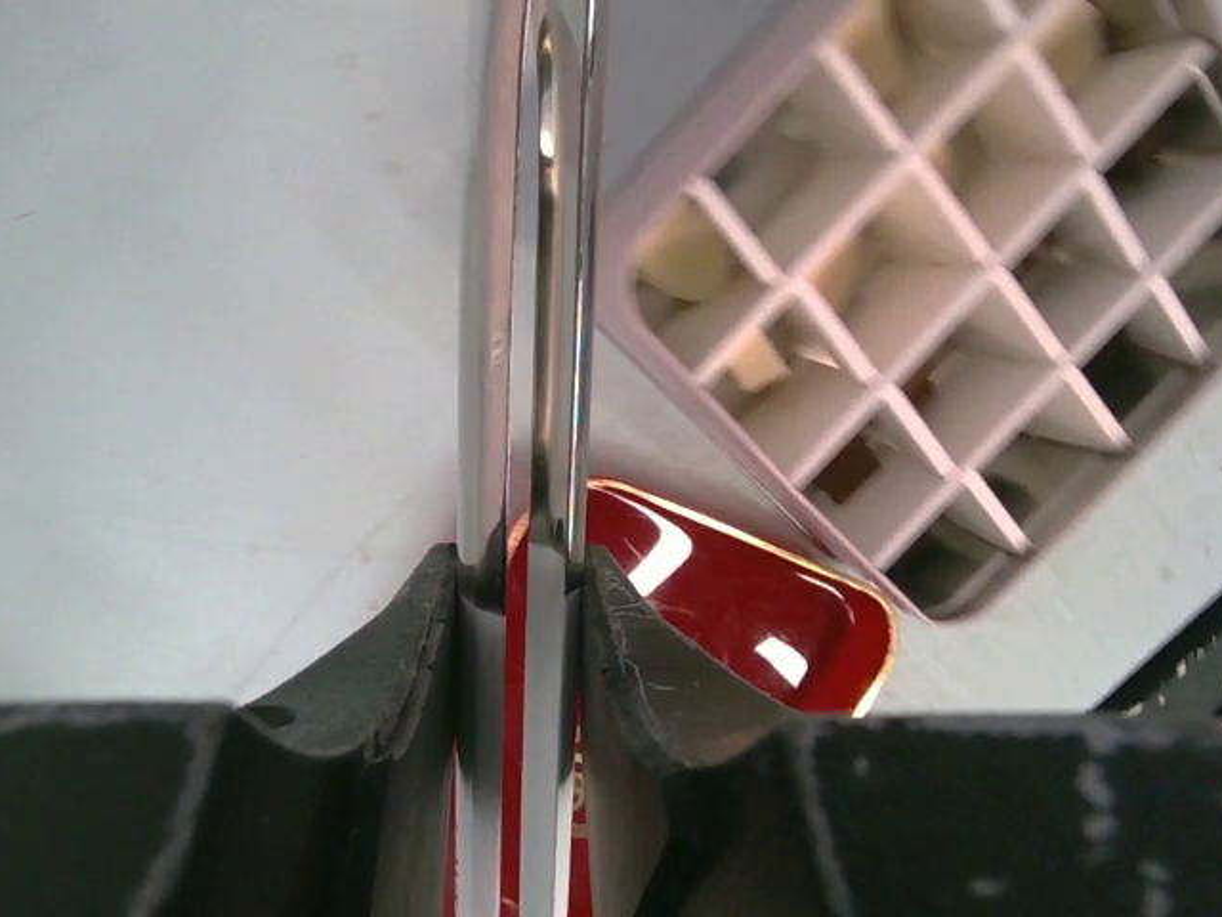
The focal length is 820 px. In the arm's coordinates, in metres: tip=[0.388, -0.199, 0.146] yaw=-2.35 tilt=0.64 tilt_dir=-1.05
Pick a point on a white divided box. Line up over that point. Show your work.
White divided box: pixel (982, 237)
Going straight down, the gripper lands at: (521, 557)
Offset right in the image: about 0.165 m
Offset up in the image: about 0.056 m
Image right, in the arm's axes = (cos(yaw), sin(yaw)) = (cos(-2.35), sin(-2.35)) = (-0.703, -0.711)
Image up, in the arm's axes = (-sin(yaw), cos(yaw)) = (0.711, -0.703)
Move = offset right * image right + offset up * image up = 0.165 * (-0.703, -0.711) + 0.056 * (0.711, -0.703) = (-0.076, -0.157) m
Goal = tip + move = (0.388, -0.199) + (-0.076, -0.157) = (0.312, -0.356) m
Length of the move = sqrt((-0.076)^2 + (-0.157)^2) = 0.174 m
Lined up before the move (within 0.02 m)? 0.174 >= 0.02, so no
